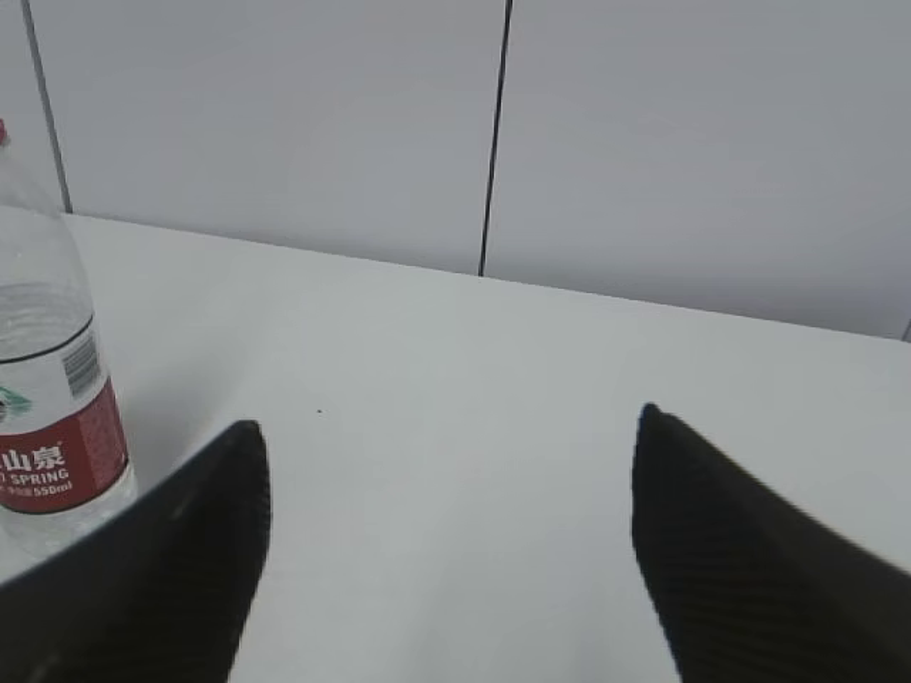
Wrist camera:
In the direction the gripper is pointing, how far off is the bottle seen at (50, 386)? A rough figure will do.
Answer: About 17 centimeters
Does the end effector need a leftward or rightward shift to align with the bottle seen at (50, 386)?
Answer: Left
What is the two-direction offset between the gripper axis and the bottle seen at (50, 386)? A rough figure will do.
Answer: Left: 17 centimeters / down: 8 centimeters
